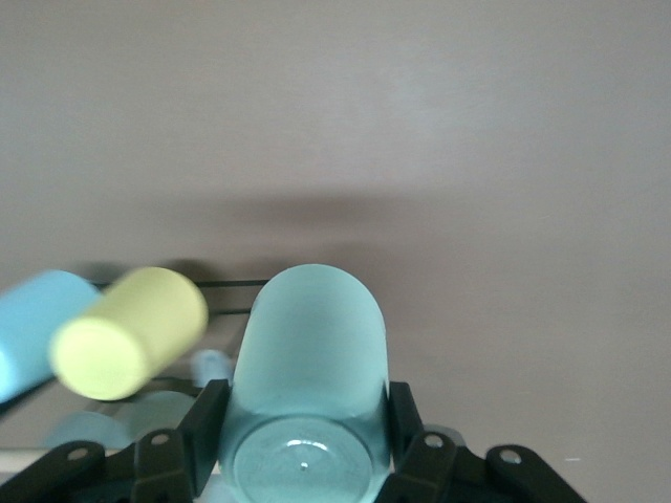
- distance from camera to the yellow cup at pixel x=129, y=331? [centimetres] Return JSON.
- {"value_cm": 25.3}
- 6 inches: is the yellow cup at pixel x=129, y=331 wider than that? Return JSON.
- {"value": false}
